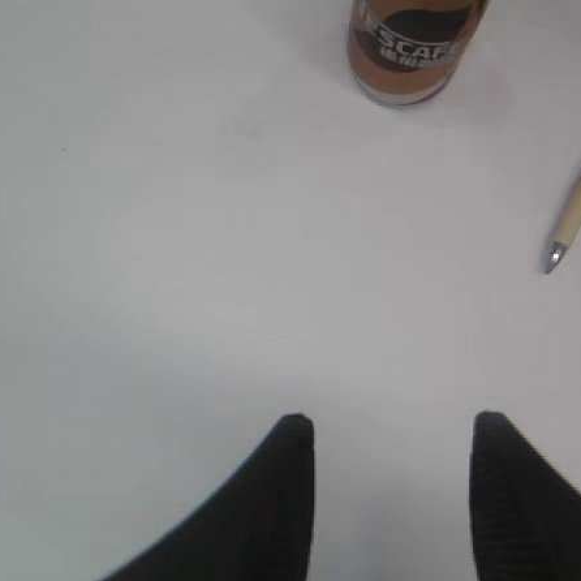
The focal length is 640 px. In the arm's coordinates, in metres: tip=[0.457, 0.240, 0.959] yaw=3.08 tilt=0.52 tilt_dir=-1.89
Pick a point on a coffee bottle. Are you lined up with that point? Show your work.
Coffee bottle: pixel (409, 44)
Going straight down, the gripper lands at: (331, 407)
Gap right in the picture ≈ 0.027 m
Gap up in the picture ≈ 0.155 m
Picture right, in the arm's axes = (cos(yaw), sin(yaw)) = (cos(3.08), sin(3.08)) = (-0.998, 0.062)
Picture up, in the arm's axes = (-sin(yaw), cos(yaw)) = (-0.062, -0.998)
Move = gap right × picture right + gap up × picture up = 0.027 × (-0.998, 0.062) + 0.155 × (-0.062, -0.998) = (-0.037, -0.153) m
New position = tip + move = (0.457, 0.240) + (-0.037, -0.153) = (0.420, 0.087) m
Distance to move = √((-0.037)² + (-0.153)²) = 0.157 m
Lined up (within 0.02 m)? 0.157 ≥ 0.02, so no
